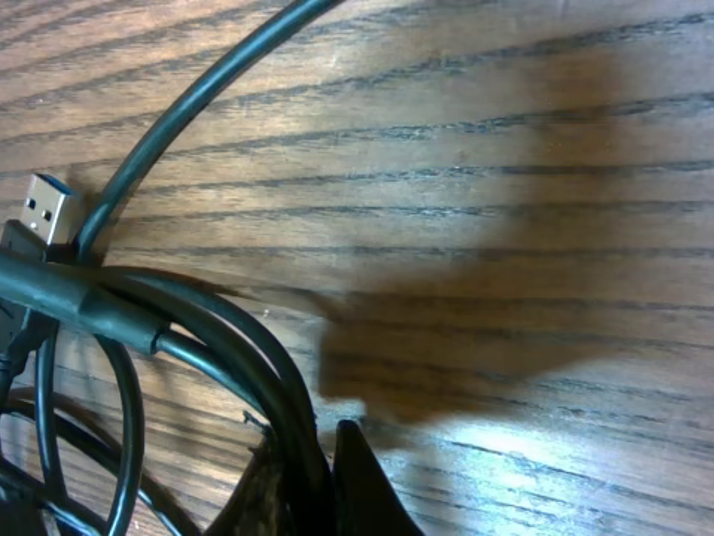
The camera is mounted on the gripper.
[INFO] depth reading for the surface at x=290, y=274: 100 mm
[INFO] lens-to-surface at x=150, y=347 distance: 85 mm
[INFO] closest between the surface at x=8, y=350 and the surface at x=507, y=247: the surface at x=507, y=247
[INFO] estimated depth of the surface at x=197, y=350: 85 mm
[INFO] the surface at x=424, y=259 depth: 91 mm
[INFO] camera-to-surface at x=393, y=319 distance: 96 mm
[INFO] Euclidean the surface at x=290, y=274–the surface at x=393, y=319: 23 mm
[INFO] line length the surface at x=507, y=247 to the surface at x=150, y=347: 66 mm
